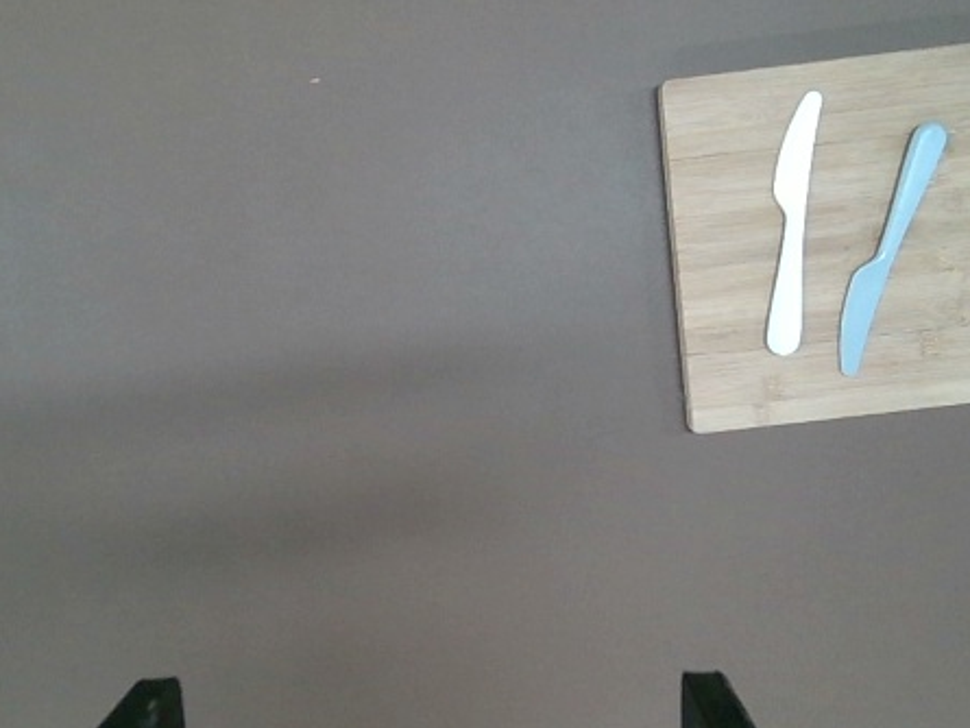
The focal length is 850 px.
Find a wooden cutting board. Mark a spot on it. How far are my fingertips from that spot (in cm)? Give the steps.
Where the fingertips would meet: at (433, 689), depth ≈ 16.4 cm
Wooden cutting board: at (722, 336), depth ≈ 57.1 cm
Ahead = object depth - fingertip depth = 57.1 - 16.4 = 40.7 cm
Right of the fingertips ≈ 16.9 cm
Down from the fingertips ≈ -9.1 cm
Straight-line distance = √(ahead² + right² + down²) = √(40.7² + 16.9² + (-9.1)²) = 45.0 cm
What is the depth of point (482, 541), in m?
0.609
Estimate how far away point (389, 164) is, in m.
0.573
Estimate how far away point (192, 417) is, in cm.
59.9
